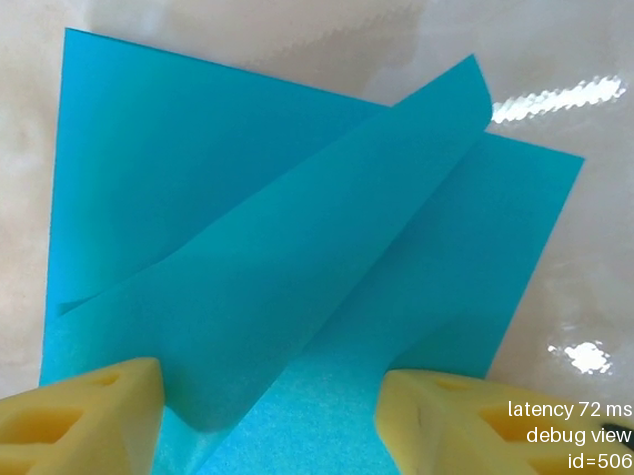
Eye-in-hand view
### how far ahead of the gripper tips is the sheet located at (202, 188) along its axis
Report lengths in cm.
0.7 cm

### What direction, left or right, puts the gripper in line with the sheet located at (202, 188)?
left

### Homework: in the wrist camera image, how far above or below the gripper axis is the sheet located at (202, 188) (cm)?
4.1 cm up

